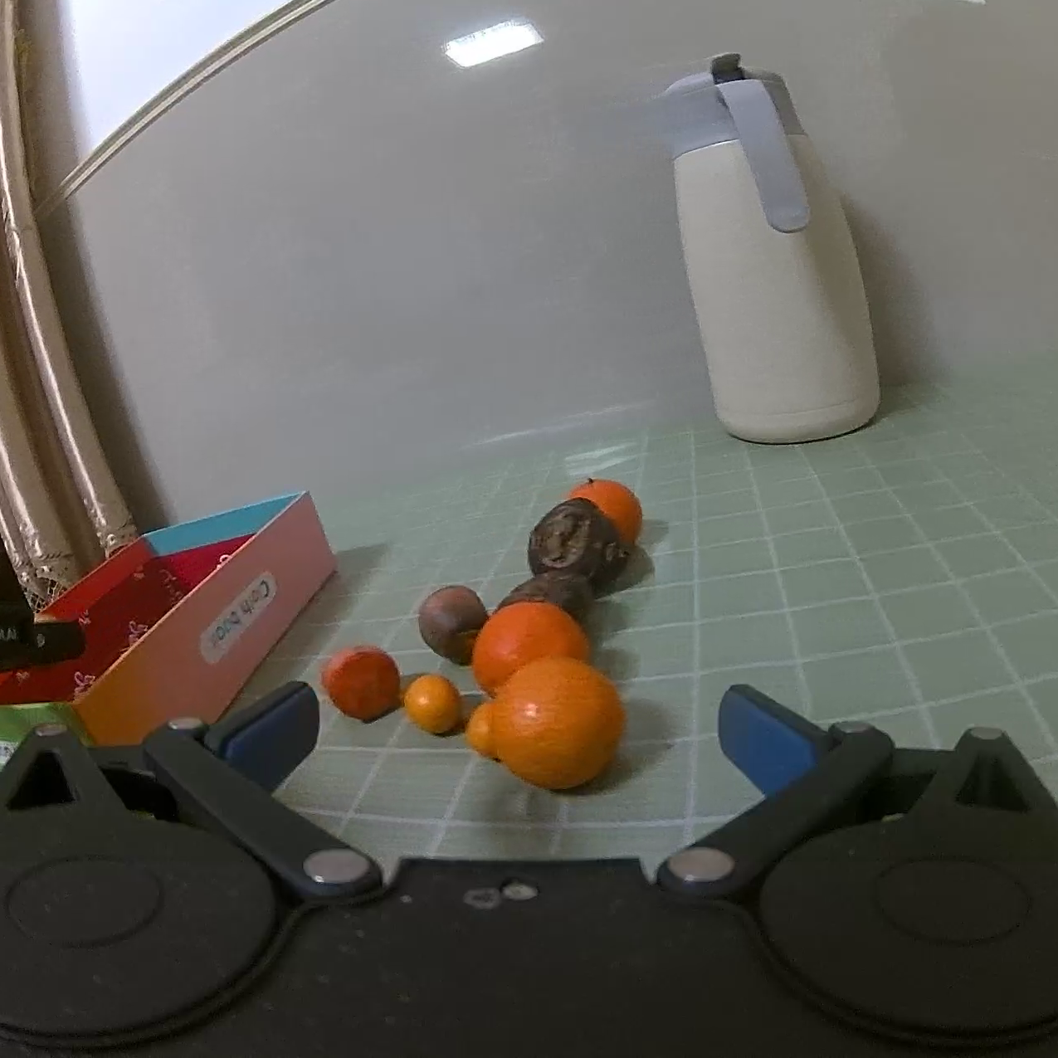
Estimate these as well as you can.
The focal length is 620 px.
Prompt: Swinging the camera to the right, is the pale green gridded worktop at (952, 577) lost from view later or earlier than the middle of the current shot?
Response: later

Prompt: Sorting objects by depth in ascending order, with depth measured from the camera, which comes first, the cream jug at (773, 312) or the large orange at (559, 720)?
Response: the large orange

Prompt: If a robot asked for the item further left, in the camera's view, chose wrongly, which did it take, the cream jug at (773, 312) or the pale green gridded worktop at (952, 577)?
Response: the pale green gridded worktop

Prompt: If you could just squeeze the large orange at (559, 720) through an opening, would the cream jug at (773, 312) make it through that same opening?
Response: no

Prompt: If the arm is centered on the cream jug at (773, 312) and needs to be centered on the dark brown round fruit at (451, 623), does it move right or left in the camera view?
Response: left

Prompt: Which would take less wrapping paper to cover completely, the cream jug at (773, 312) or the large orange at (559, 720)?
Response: the large orange

